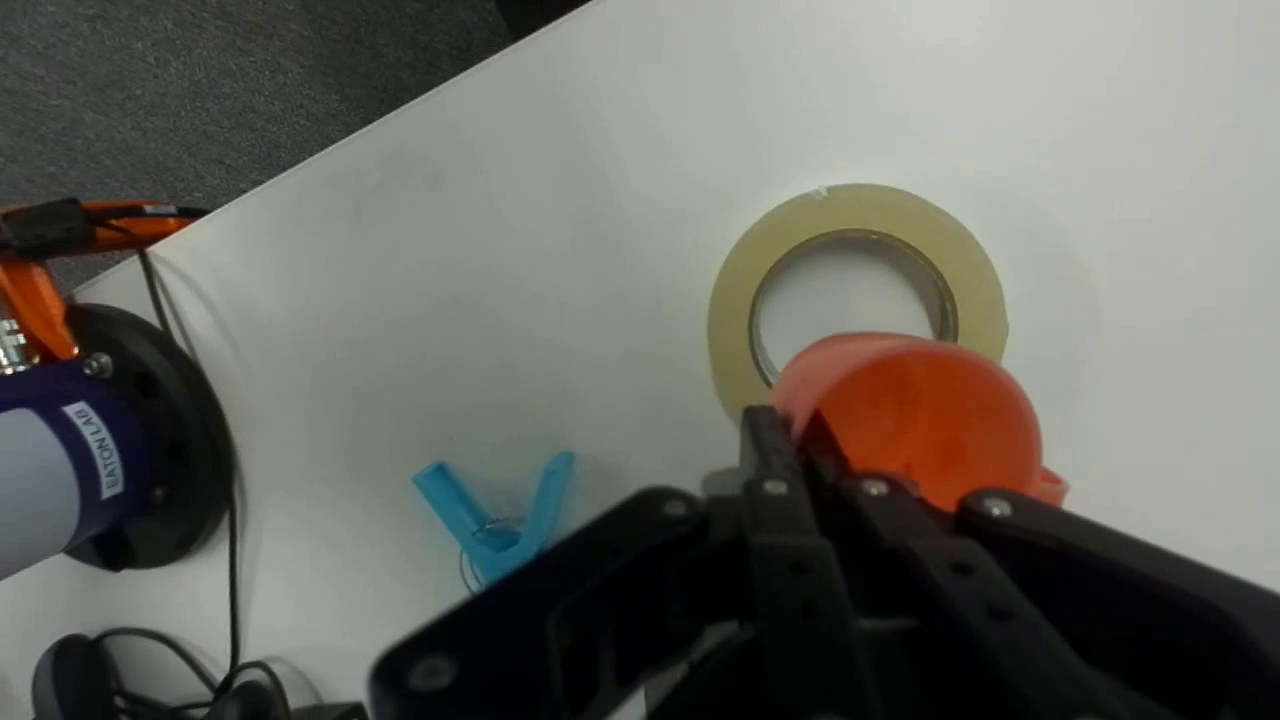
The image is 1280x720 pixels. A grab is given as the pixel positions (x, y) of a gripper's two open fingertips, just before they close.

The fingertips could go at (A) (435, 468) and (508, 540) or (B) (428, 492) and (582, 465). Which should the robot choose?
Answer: B

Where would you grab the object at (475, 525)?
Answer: [[500, 477], [529, 588]]

